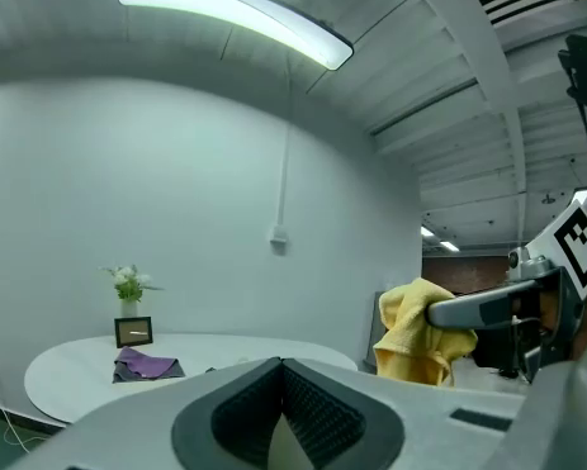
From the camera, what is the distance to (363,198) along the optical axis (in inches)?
63.11

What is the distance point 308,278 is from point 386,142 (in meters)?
1.536

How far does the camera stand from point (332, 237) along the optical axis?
1366mm

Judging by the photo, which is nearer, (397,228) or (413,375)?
(413,375)

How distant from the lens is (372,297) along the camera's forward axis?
4.968ft

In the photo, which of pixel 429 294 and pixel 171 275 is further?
pixel 171 275

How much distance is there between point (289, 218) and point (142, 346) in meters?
1.028

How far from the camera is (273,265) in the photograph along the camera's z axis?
110.2 centimetres

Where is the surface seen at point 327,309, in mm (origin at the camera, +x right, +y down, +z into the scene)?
(246, 517, 1259)

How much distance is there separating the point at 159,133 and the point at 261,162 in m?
0.619

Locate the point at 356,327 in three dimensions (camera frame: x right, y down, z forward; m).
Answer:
(0.521, 0.726, 1.385)

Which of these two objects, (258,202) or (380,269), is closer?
(258,202)

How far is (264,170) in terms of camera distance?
46.03 inches

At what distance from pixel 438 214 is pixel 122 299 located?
439.3 centimetres

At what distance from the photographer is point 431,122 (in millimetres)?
1369

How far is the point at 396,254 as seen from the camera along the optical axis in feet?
5.817

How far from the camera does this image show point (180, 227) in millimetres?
877
